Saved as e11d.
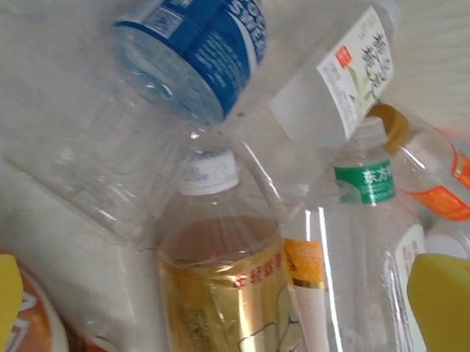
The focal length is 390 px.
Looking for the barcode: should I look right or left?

left

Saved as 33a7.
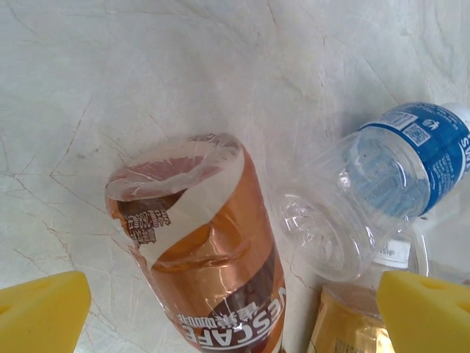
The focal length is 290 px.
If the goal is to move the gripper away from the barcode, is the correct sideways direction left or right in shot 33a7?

left

